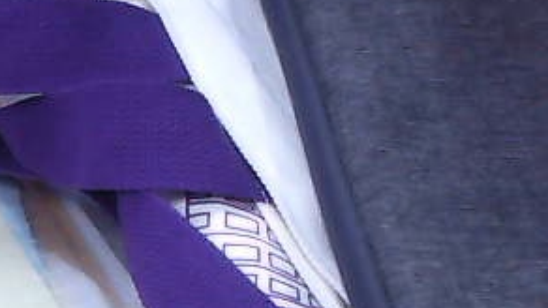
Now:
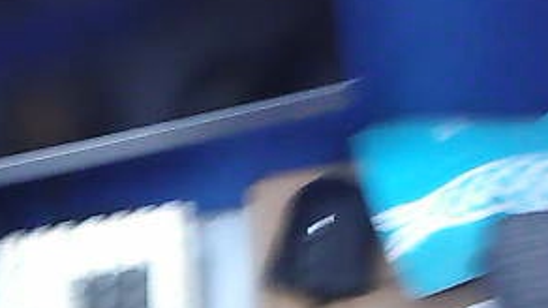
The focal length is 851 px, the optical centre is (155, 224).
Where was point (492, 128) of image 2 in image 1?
out of view
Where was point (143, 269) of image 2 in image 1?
out of view
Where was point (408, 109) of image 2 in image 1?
out of view
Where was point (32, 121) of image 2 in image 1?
out of view
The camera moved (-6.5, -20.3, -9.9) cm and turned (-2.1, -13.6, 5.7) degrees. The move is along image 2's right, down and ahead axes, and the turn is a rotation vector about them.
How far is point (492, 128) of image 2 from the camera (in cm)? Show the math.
Match in image 1: out of view, so can't triangulate
Estimated depth ≈ 58.3 cm
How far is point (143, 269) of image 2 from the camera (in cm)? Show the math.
Match in image 1: out of view, so can't triangulate
Estimated depth ≈ 59.3 cm
